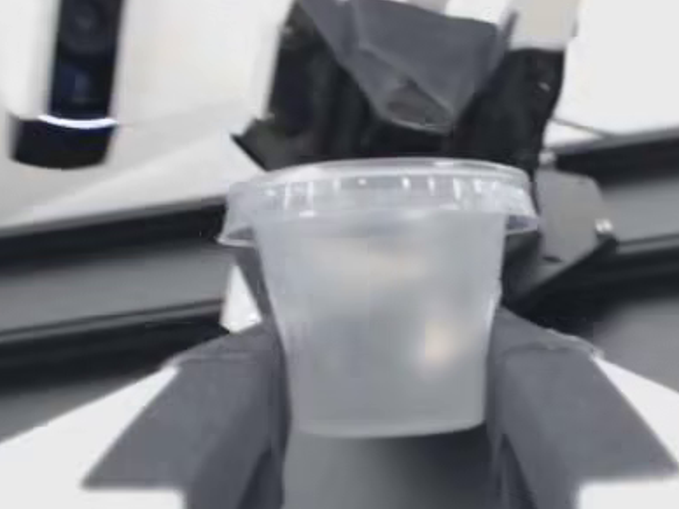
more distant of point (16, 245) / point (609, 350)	point (16, 245)
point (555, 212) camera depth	62.3 cm
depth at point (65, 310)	69.3 cm
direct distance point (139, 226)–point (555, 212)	30.5 cm
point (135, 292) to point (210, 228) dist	9.8 cm
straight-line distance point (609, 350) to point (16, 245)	45.1 cm
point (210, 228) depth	77.7 cm
